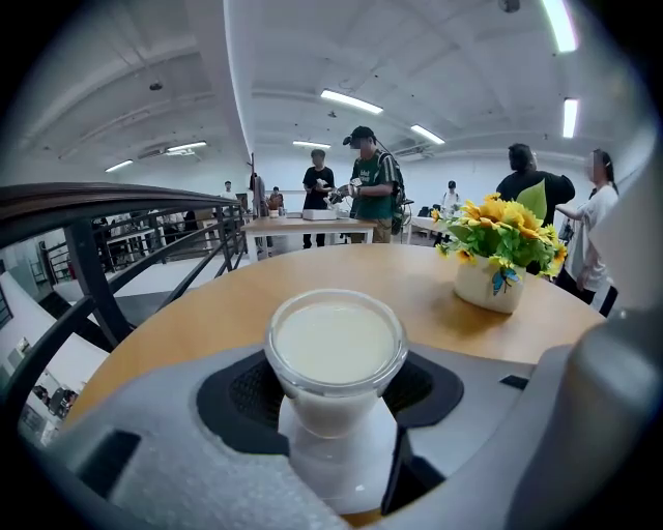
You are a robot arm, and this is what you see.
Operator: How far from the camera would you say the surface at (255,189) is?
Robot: 2.08 m
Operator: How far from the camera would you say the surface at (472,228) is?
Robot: 0.18 m
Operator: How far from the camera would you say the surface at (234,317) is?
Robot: 0.18 m
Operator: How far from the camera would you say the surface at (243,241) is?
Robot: 2.48 m
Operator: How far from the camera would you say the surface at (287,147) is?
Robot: 4.94 m
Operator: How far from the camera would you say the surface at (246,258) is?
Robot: 2.42 m
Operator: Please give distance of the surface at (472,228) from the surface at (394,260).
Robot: 0.23 m
